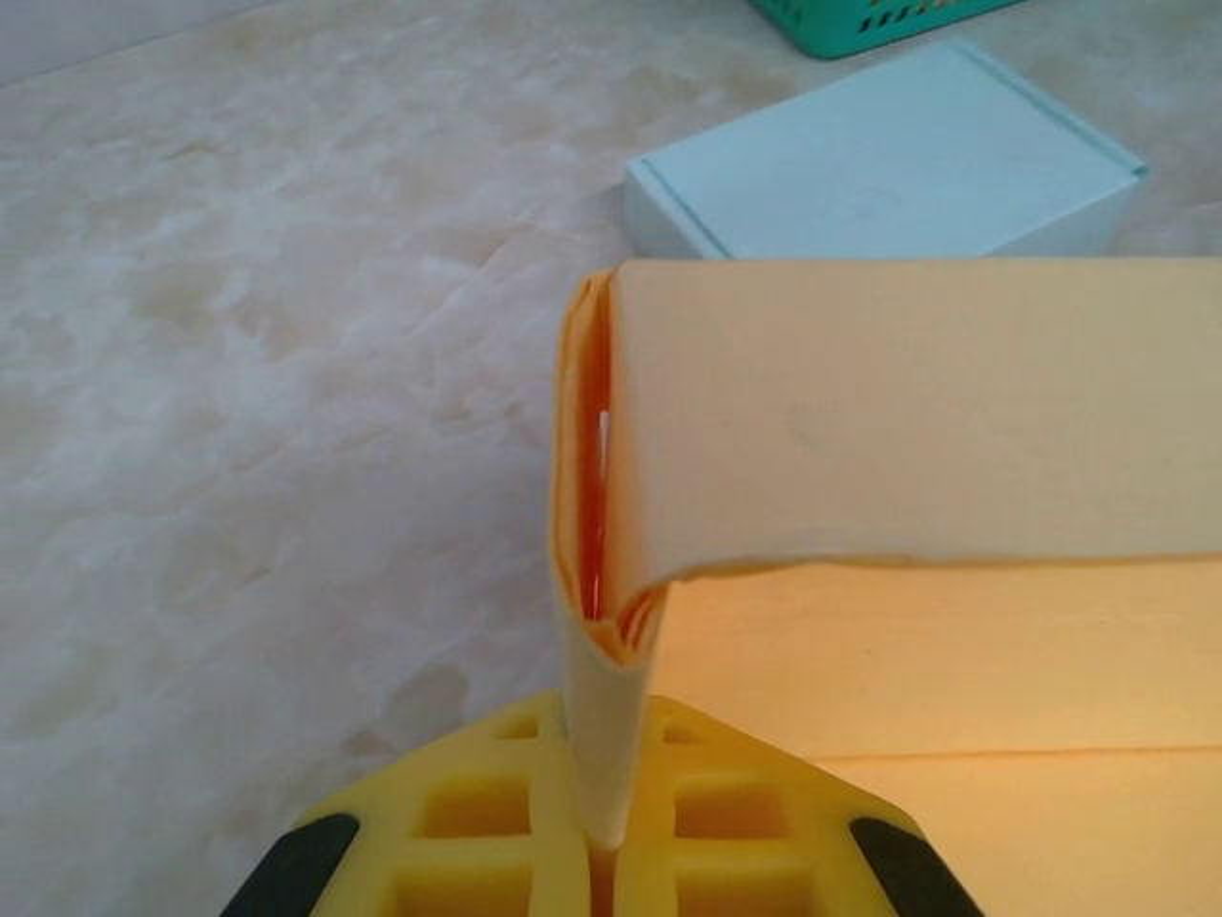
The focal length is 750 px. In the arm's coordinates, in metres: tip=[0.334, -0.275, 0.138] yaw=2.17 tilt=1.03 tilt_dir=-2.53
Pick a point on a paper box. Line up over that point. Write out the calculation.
Paper box: pixel (919, 411)
Spot straight below the gripper: (604, 739)
Error right in the picture ~ 0.032 m
Error up in the picture ~ 0.022 m
Picture right, in the arm's axes = (cos(yaw), sin(yaw)) = (cos(2.17), sin(2.17)) = (-0.564, 0.826)
Picture up, in the arm's axes = (-sin(yaw), cos(yaw)) = (-0.826, -0.564)
Move = error right * picture right + error up * picture up = 0.032 * (-0.564, 0.826) + 0.022 * (-0.826, -0.564) = (-0.036, 0.014) m
Target = tip + move = (0.334, -0.275) + (-0.036, 0.014) = (0.298, -0.261) m
Distance to move = sqrt((-0.036)**2 + 0.014**2) = 0.039 m
Lined up already (within 0.02 m)? 0.039 >= 0.02, so no
